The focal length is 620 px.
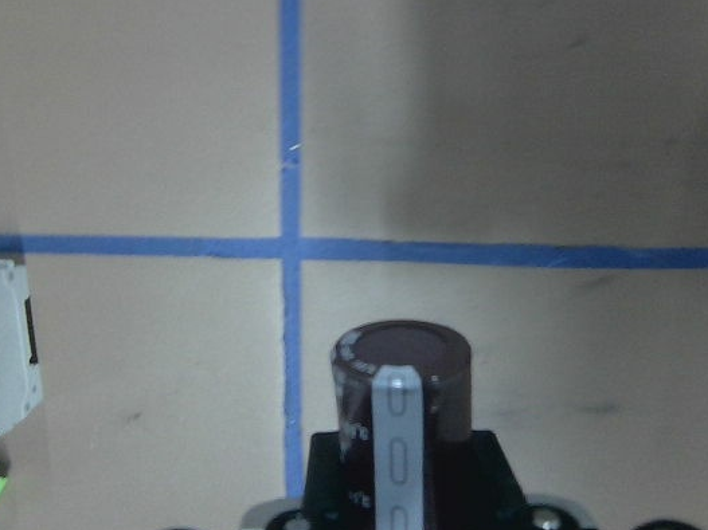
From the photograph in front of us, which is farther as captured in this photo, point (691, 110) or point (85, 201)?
point (85, 201)

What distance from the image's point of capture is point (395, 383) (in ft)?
0.413

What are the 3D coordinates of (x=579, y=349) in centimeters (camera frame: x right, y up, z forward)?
(10.7, -4.0, 29.7)

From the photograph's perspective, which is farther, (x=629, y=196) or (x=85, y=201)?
(x=85, y=201)

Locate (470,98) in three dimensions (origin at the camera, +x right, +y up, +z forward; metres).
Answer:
(0.052, 0.074, 0.275)

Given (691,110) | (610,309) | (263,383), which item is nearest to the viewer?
(691,110)

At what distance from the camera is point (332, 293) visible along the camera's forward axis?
30.2 centimetres

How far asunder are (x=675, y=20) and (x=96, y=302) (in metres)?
0.298

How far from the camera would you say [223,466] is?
328 mm

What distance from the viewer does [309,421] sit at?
1.043 feet

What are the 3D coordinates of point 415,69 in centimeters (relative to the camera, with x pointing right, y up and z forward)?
(2.8, 8.7, 27.4)

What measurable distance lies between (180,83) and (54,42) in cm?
6.3

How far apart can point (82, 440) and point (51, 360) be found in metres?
0.047

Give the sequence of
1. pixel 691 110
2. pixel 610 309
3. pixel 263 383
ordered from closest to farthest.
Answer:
pixel 691 110, pixel 610 309, pixel 263 383

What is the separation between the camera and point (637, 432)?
304 mm

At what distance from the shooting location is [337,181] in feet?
0.948

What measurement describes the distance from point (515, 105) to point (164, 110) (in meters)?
0.161

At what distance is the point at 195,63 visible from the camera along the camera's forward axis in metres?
0.282

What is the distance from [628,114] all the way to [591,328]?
0.325ft

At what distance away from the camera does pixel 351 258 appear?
29.7cm

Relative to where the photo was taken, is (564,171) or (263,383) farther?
(263,383)

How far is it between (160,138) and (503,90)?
16.0 cm

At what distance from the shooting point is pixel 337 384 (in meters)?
0.136
